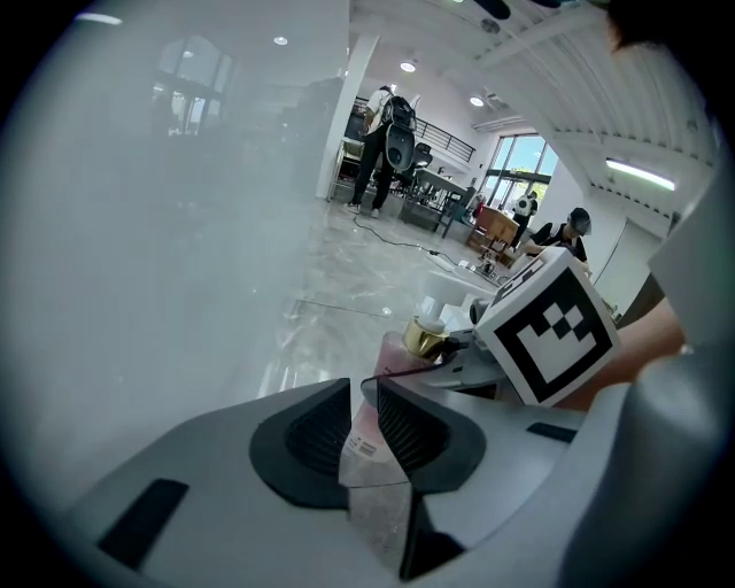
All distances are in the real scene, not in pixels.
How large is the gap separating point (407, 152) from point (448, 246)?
1.152 metres

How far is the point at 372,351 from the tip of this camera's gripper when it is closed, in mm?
314

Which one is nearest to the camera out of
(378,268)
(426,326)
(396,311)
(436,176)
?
(426,326)

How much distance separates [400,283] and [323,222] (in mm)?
791

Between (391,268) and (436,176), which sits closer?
(391,268)

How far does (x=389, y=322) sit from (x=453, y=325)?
0.269 m

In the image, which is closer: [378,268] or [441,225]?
[378,268]

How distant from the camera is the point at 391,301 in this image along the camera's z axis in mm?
614

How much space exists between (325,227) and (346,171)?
1.740 meters

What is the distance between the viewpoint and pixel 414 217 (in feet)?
7.910

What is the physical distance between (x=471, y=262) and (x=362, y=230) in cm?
124.1

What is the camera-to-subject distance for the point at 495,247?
277.5cm

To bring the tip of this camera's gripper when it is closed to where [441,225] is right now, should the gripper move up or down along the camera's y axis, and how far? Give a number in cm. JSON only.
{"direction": "up", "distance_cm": 119.5}

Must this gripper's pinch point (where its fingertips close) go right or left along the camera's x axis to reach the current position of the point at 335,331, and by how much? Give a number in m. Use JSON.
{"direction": "left", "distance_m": 0.082}

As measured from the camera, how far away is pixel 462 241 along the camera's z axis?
281.6 cm

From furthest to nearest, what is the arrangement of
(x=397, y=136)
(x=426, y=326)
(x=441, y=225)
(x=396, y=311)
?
(x=441, y=225)
(x=397, y=136)
(x=396, y=311)
(x=426, y=326)

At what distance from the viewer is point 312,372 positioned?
32.5cm

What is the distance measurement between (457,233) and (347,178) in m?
2.050

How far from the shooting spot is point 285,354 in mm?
337

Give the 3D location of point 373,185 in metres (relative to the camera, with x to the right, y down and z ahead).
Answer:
(0.124, -1.576, 2.224)

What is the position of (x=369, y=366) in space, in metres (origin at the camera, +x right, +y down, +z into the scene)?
(0.009, 0.161, 0.376)

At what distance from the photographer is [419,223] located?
8.107ft

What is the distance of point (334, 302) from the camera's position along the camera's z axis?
51.6 centimetres

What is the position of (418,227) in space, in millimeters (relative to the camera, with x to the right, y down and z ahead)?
(776, -989, 2365)

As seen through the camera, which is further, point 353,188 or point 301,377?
point 353,188

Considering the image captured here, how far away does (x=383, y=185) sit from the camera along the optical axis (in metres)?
1.723

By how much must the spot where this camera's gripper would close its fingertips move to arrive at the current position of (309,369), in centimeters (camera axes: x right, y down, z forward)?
(-12.1, 9.6, 21.8)
